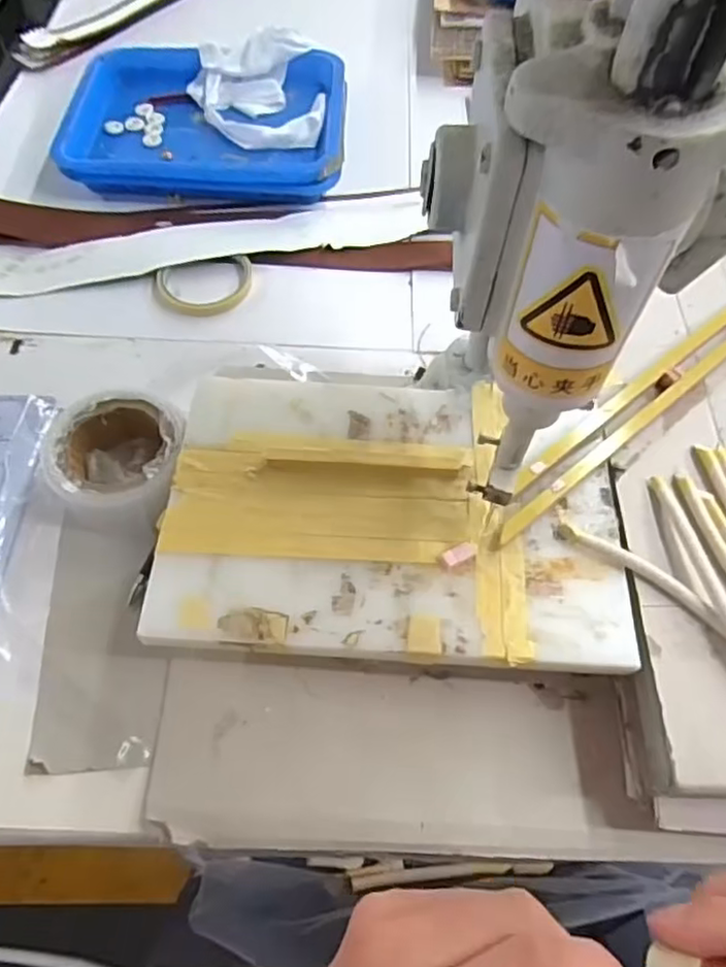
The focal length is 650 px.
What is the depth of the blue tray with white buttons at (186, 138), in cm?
69.4
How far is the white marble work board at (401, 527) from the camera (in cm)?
43.9
